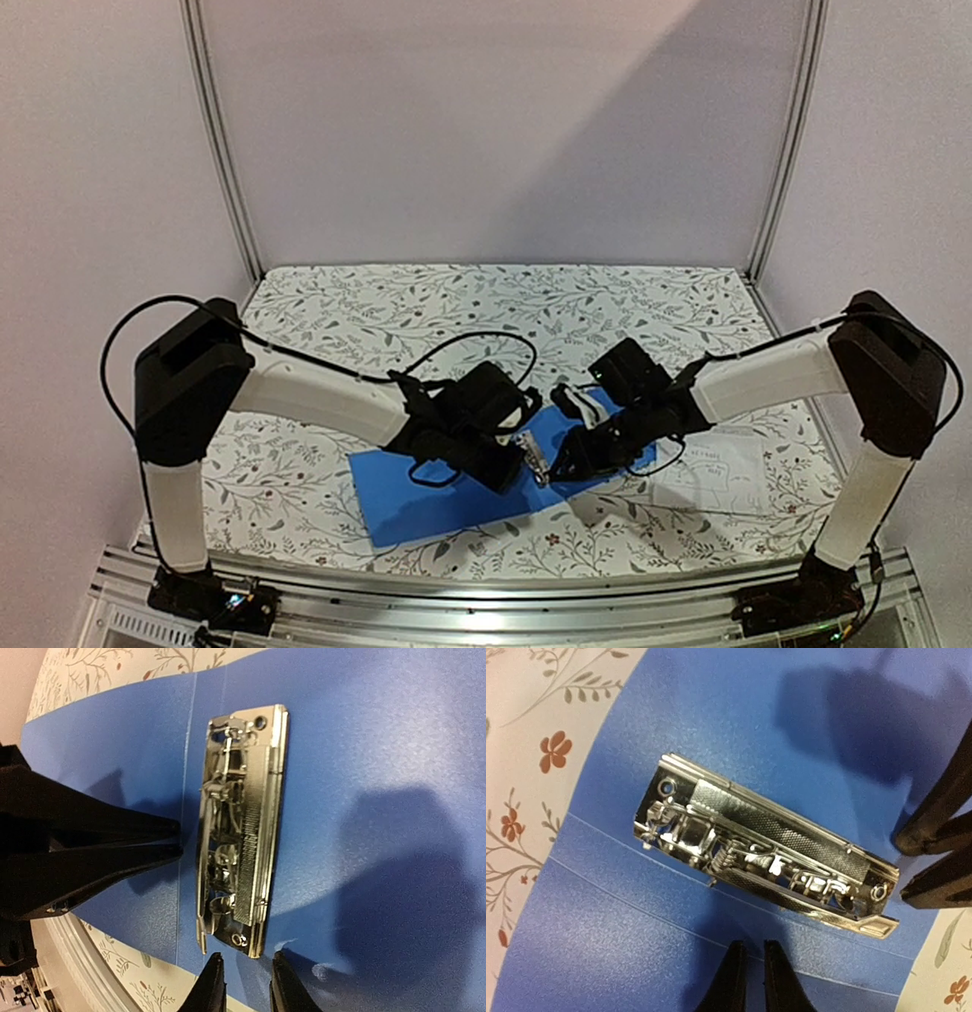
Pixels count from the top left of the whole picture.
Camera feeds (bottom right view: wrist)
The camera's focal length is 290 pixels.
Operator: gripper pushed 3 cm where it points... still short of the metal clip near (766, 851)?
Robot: no
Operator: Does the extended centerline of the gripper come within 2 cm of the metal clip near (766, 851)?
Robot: no
